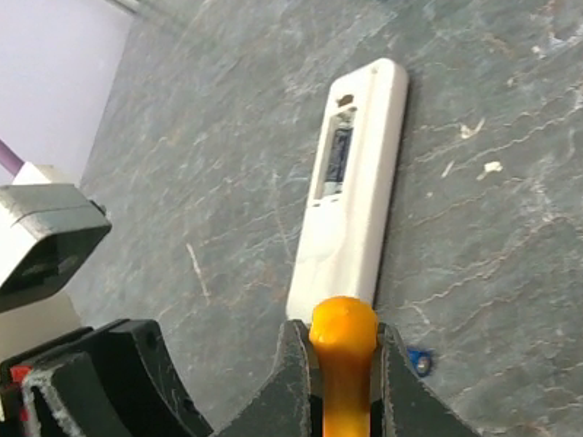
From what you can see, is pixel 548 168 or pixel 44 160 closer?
pixel 548 168

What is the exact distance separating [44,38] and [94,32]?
6.6 centimetres

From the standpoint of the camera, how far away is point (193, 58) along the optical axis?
550 mm

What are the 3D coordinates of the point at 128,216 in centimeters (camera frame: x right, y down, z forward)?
(-14.8, -0.1, 54.5)

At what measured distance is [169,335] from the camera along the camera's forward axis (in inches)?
15.64

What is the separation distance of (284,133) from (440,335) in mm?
191

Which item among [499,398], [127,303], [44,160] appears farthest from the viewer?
[44,160]

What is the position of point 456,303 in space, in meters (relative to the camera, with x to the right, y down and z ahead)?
(0.064, 0.033, 0.212)

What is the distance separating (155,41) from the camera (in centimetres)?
67.3

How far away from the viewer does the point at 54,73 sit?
31.25 inches

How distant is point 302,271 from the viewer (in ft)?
0.881

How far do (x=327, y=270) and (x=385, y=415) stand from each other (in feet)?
0.520

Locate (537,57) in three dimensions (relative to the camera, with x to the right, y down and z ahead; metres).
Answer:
(0.098, -0.065, 0.224)

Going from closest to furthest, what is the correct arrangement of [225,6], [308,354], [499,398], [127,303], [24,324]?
[308,354] < [499,398] < [24,324] < [127,303] < [225,6]

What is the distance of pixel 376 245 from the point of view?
0.250 metres

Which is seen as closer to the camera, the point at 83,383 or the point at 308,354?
the point at 308,354

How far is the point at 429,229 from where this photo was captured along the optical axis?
237 millimetres

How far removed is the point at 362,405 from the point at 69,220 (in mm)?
127

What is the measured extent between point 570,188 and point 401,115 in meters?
0.100

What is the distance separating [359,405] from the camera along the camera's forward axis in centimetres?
12.7

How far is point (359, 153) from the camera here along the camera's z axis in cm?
26.2

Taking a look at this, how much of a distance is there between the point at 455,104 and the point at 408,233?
6.2cm

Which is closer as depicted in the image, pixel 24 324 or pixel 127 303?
pixel 24 324
